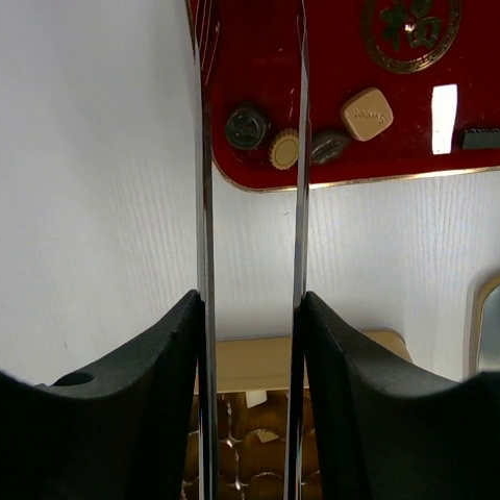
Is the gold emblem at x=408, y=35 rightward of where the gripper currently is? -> yes
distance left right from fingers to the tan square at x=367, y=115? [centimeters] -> right 6.6cm
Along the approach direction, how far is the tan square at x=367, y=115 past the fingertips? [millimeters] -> 130mm
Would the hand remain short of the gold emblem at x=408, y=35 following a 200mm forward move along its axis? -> no
